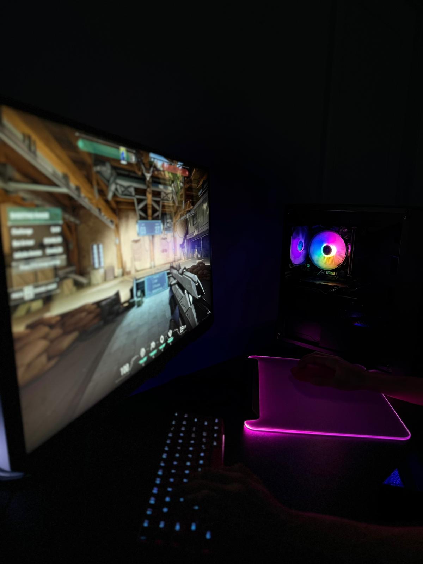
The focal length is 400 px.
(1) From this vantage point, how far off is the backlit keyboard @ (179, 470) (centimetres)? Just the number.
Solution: 68.2
